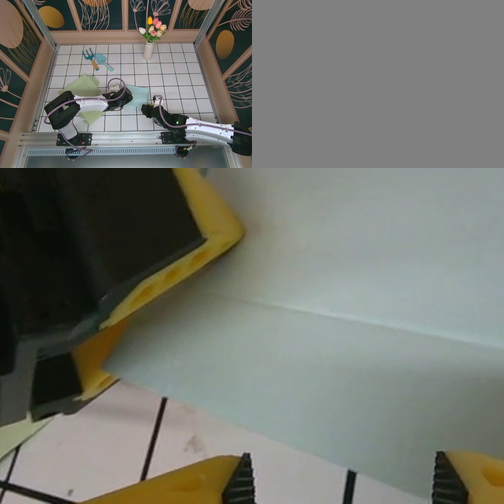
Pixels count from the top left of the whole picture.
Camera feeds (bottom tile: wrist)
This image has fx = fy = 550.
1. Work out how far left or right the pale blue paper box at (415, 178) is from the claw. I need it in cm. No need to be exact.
2 cm right
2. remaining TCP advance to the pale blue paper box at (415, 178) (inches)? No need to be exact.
4 in
